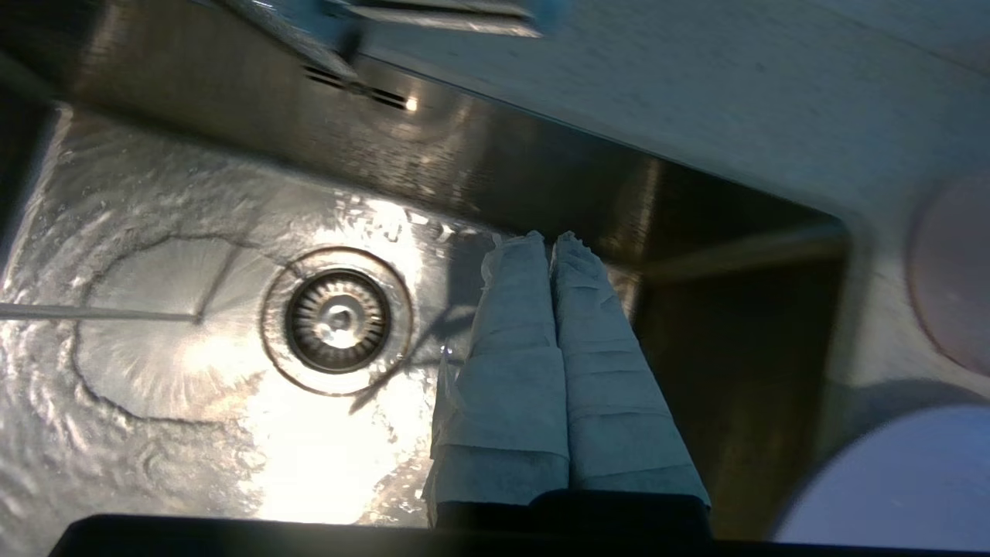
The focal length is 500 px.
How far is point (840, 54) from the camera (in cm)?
25.2
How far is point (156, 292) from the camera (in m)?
0.387
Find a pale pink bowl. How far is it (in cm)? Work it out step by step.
Pixel: (954, 271)
Opposite edges: (947, 183), (947, 357)
Size in pixels = 357 − 183 = 174 px
Physical size ≈ 9.0 cm
Depth = focal length × physical size / size in pixels = 500 × 9.0 / 174 = 25.9 cm
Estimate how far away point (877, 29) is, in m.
0.257
